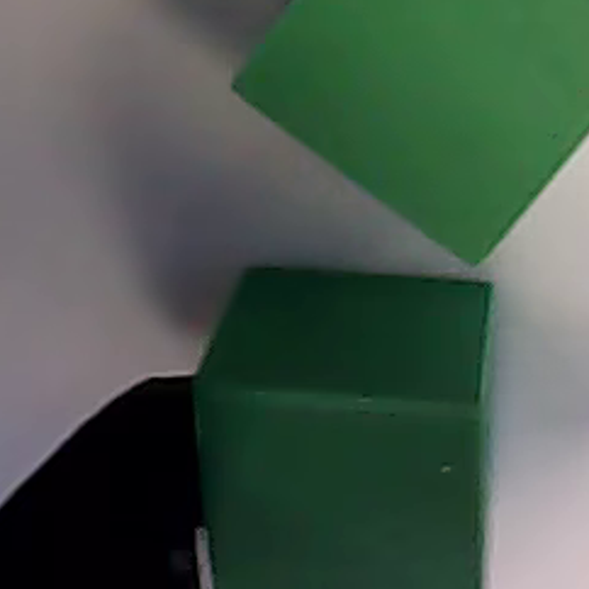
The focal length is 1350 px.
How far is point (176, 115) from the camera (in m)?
0.112
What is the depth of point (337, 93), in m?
0.088
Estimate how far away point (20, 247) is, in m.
0.116
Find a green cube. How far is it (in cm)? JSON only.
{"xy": [339, 380], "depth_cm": 9.5}
